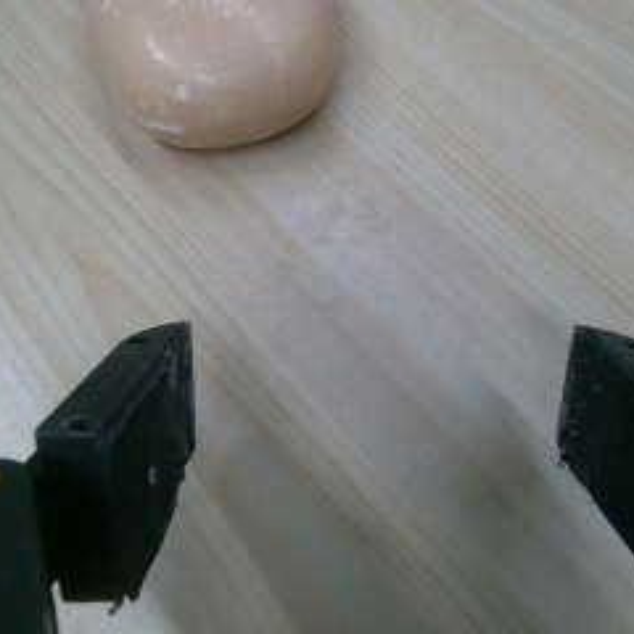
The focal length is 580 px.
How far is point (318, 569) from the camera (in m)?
0.11
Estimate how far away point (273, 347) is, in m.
0.12
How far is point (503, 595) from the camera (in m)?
0.11
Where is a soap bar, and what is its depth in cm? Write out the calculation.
Location: (215, 64)
Opposite edges: (104, 73), (331, 73)
Span in the image = 331 − 104 = 227 px
Actual span ≈ 5.0 cm
Distance = focal length × actual span / span in the image = 580 × 5.0 / 227 = 12.8 cm
